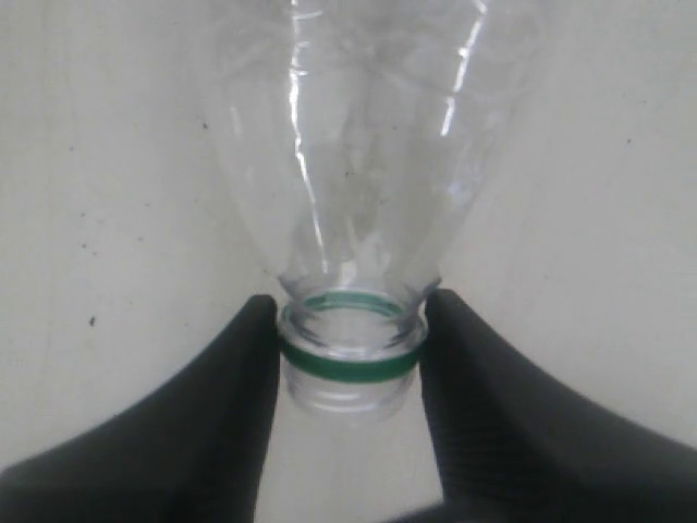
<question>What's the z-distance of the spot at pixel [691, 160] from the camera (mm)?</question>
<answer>135 millimetres.</answer>
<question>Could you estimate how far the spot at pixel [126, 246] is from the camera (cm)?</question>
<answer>14 centimetres.</answer>
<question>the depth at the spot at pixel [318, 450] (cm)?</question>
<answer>17 centimetres.</answer>
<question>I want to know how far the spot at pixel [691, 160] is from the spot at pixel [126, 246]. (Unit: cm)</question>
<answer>15 centimetres.</answer>
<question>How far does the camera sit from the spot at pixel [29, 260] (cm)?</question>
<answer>14 centimetres.</answer>
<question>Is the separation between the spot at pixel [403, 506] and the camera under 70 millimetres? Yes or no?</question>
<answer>No.</answer>
